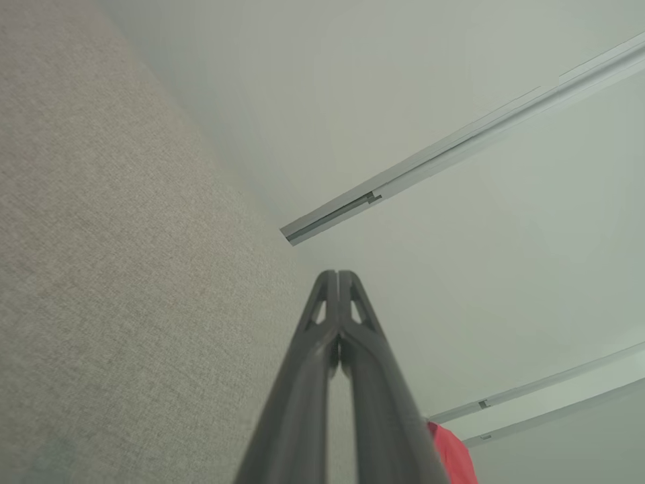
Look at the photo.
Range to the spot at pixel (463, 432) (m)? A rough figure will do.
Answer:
1.26 m
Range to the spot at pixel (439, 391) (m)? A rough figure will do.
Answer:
1.18 m
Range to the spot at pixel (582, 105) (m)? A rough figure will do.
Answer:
0.67 m
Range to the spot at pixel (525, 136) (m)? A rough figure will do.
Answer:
0.70 m
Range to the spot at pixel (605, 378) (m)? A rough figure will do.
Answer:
1.14 m
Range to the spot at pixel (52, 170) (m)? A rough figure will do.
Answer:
0.19 m
